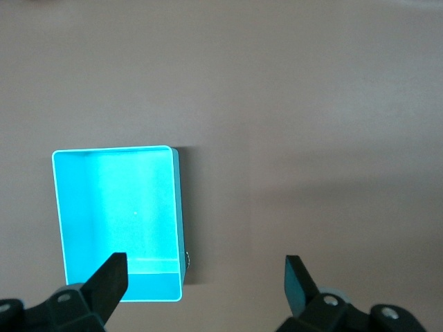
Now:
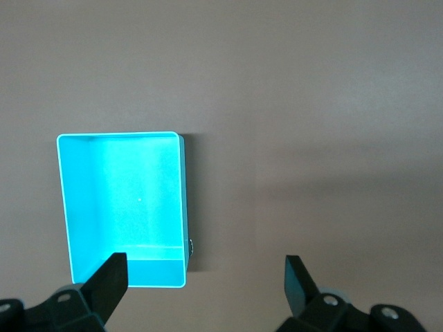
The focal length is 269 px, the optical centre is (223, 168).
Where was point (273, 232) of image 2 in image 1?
[269, 242]
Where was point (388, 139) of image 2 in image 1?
[380, 147]
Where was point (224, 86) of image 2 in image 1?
[217, 100]
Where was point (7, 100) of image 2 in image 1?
[4, 118]
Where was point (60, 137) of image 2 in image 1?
[55, 154]
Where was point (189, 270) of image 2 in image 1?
[186, 283]
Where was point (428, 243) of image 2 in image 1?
[425, 250]
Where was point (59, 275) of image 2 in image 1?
[55, 291]
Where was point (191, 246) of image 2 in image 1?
[187, 259]
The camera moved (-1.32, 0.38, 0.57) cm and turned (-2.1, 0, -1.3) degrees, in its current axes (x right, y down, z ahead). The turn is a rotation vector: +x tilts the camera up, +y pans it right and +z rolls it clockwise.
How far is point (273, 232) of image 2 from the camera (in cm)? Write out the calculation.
In image 1: (269, 242)
Lens distortion: small
Corrected for the turn = (269, 242) rotated by (2.1, 0, 1.3) degrees = (267, 233)
Shift in x = 267 − 273 = -6 px, too small to triangulate
Depth ≈ 63.4 cm
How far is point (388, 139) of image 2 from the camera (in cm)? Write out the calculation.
In image 1: (380, 147)
Lens distortion: small
Corrected for the turn = (380, 147) rotated by (2.1, 0, 1.3) degrees = (381, 141)
Shift in x = 381 − 388 = -7 px, too small to triangulate
Depth ≈ 59.7 cm
